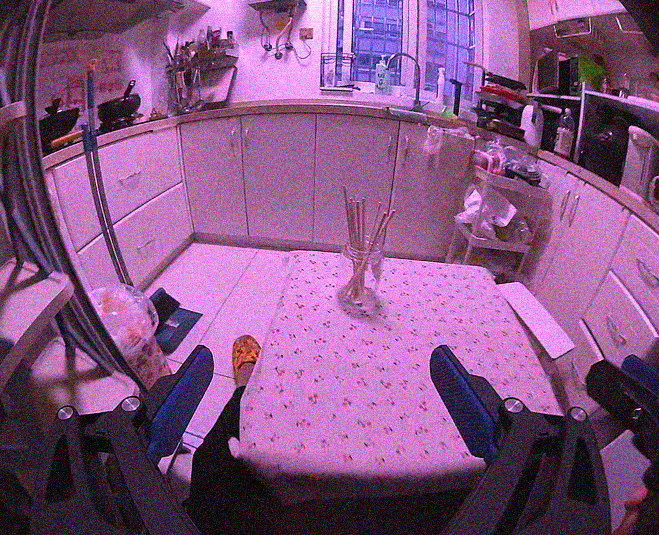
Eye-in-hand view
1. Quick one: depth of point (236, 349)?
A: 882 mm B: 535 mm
A
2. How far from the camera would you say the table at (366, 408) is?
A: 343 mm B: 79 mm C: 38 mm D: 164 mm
A
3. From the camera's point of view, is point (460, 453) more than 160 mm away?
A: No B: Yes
B
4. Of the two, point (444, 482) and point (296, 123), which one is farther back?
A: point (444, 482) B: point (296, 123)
B
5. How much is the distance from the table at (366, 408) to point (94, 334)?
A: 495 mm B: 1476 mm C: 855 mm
A
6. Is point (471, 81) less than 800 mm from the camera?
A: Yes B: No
B
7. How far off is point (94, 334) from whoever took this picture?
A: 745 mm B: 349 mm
B
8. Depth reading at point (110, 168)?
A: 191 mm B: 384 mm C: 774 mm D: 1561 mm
C
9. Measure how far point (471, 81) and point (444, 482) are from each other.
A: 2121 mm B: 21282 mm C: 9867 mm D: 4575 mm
A
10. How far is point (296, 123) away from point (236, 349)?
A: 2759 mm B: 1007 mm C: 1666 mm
B
